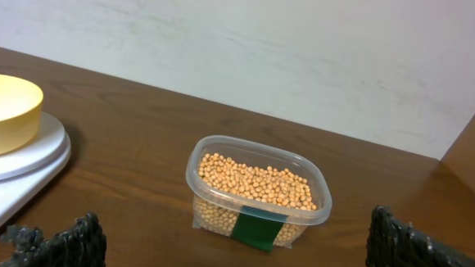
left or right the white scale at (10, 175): left
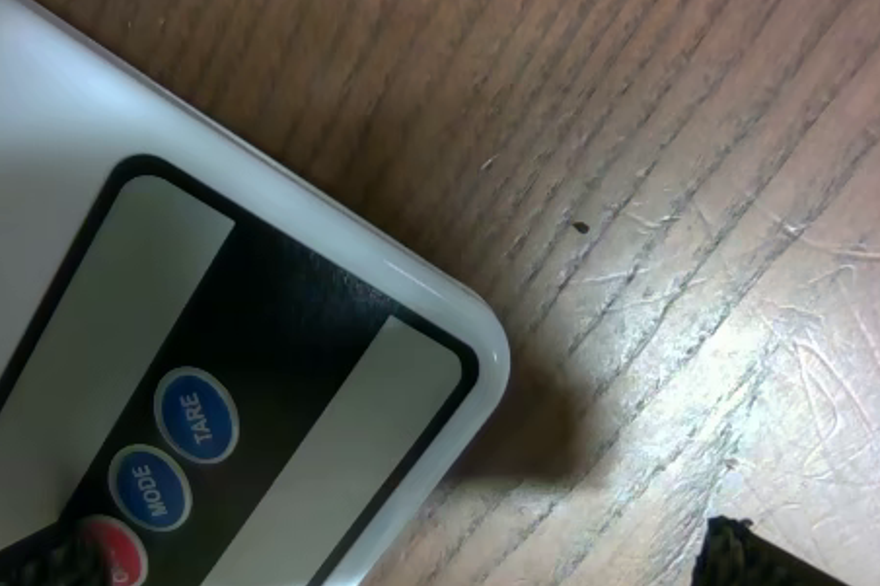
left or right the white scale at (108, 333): left
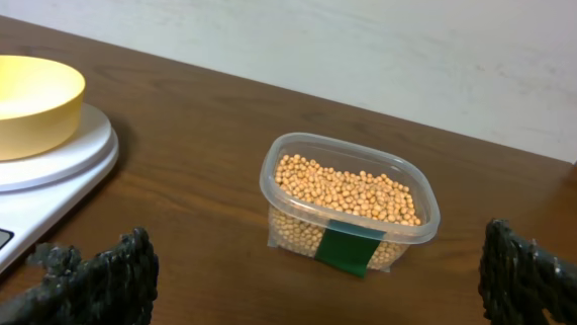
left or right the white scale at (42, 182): left
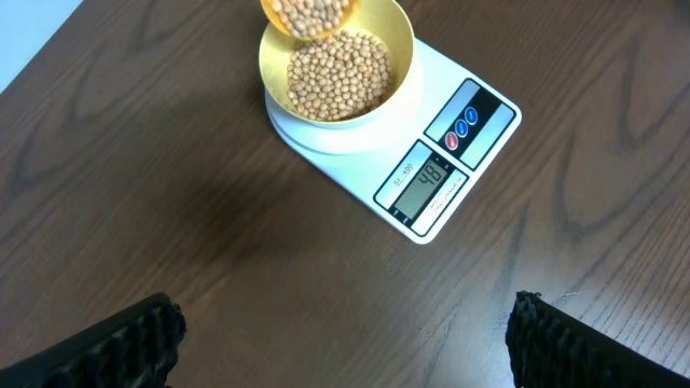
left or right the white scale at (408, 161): right
